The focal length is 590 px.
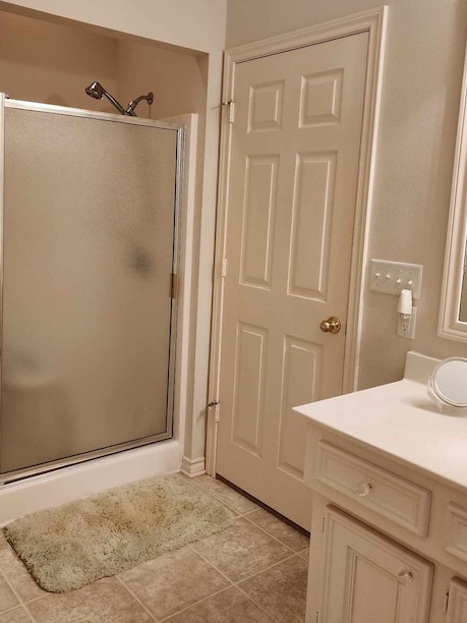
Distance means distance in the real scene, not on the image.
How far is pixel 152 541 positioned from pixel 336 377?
95 centimetres

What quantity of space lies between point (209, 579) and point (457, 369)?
115 cm

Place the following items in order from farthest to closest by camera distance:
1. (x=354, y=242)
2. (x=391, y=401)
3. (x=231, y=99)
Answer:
(x=231, y=99)
(x=354, y=242)
(x=391, y=401)

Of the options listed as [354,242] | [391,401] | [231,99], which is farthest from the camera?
[231,99]

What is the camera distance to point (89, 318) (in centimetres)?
249

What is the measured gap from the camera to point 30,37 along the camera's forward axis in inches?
124

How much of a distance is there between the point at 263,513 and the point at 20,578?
1.00m

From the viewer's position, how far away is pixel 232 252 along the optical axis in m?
2.62

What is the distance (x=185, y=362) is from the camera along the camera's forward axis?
2.81 meters

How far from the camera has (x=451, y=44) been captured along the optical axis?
1.77 metres

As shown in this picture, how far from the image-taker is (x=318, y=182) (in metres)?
2.21

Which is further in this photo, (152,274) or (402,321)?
(152,274)

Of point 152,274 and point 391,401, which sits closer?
point 391,401

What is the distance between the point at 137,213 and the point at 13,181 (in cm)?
56

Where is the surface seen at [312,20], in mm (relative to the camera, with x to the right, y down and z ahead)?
(302, -1105, 2174)

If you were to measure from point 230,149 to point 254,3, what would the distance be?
609 millimetres

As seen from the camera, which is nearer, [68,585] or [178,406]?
[68,585]

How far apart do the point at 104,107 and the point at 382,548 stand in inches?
112

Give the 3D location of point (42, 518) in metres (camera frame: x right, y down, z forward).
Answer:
(-0.76, 0.82, 2.36)

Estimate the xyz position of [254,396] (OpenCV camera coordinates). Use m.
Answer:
(0.09, 0.37, 2.60)

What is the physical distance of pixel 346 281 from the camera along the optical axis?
2.16 meters

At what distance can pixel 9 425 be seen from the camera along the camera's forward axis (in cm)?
234

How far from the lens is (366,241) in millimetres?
2059
